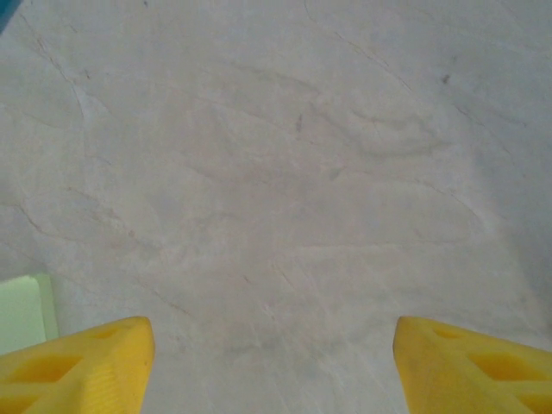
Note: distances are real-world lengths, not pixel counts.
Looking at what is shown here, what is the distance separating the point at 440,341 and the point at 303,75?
0.684 ft

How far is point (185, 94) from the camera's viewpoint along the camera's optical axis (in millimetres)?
234

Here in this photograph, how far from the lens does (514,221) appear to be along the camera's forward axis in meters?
0.22

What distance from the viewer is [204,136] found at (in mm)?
227

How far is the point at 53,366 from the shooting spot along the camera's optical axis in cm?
7.0

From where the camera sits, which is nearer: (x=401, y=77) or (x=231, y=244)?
(x=231, y=244)

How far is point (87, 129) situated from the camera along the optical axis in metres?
0.23

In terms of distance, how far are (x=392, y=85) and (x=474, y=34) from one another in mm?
82

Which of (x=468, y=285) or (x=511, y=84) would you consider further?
(x=511, y=84)

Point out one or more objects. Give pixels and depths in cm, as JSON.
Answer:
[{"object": "pale green flat sheet", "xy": [21, 312], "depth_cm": 18.7}]

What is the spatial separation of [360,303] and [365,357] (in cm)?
3.1

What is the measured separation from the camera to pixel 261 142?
0.23 metres

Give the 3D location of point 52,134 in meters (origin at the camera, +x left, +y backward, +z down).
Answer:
(0.146, -0.224, -0.050)

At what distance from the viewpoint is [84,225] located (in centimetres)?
21.0

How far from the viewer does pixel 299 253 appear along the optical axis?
0.21 m

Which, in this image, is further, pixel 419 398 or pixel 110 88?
pixel 110 88

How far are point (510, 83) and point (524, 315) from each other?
0.16 metres

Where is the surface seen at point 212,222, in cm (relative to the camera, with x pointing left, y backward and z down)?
(3.7, -21.3, 0.9)
